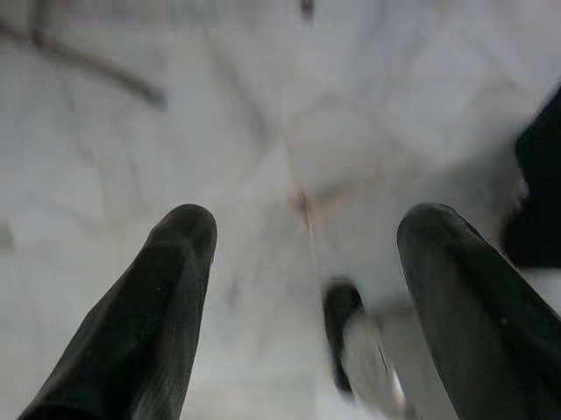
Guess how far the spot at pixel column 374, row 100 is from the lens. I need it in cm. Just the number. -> 72.2
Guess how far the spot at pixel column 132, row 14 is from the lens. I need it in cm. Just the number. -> 83.1
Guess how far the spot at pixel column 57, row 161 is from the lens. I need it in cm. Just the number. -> 76.4
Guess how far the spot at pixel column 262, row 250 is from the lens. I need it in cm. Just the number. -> 64.6
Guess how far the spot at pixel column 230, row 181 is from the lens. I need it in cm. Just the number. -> 67.9
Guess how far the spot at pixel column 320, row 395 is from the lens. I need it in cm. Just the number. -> 59.0
